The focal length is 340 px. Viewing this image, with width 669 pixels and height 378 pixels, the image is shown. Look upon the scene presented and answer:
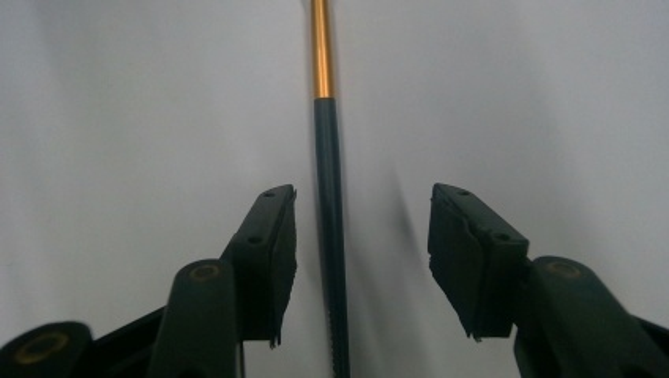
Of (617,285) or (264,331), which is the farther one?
(617,285)

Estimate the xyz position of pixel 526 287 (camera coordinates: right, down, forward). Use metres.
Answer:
(0.037, 0.019, 0.065)

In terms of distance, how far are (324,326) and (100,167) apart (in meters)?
0.101

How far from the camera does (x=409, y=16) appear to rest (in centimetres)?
12.6

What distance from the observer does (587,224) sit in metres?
0.121

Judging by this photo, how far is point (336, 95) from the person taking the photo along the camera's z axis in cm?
12.5

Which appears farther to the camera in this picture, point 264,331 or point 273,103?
point 273,103

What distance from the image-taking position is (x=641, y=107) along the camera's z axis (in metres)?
0.122

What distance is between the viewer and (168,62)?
0.416 feet

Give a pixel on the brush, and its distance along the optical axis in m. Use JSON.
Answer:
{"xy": [330, 196], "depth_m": 0.119}

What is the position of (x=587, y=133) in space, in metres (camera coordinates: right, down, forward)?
(0.091, -0.020, 0.123)

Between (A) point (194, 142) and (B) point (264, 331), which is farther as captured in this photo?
(A) point (194, 142)

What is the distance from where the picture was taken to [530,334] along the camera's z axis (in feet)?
0.204

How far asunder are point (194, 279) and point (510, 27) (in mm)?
133

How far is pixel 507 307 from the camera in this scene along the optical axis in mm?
69

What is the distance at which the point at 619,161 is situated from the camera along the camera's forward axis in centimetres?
12.2

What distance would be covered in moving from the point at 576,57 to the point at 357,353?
13.3 centimetres

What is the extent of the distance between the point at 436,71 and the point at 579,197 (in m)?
0.068
